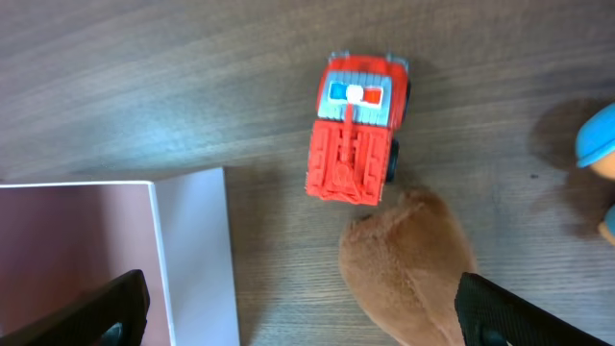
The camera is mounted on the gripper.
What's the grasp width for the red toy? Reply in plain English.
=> 45 mm, roughly.
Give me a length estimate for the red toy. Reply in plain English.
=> Somewhere around 92 mm.
